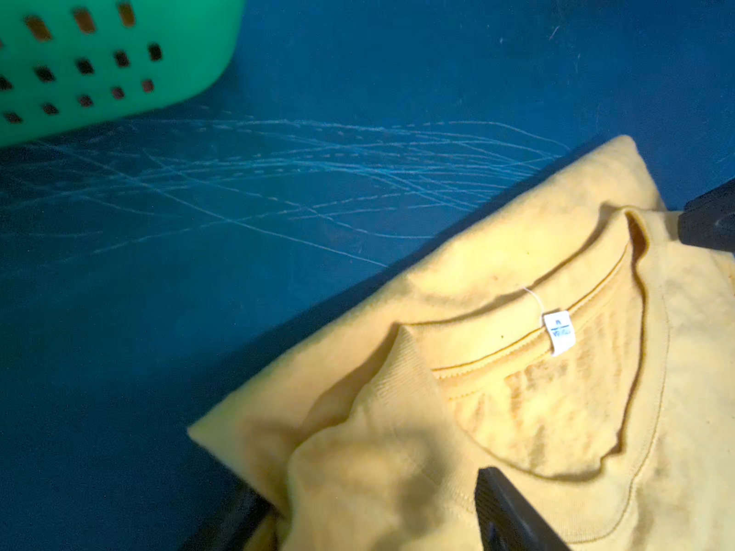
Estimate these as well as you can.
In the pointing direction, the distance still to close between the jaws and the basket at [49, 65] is 0.020 meters.
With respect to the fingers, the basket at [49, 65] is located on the left.
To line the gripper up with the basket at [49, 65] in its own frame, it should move 0.074 meters left and 0.098 meters up.
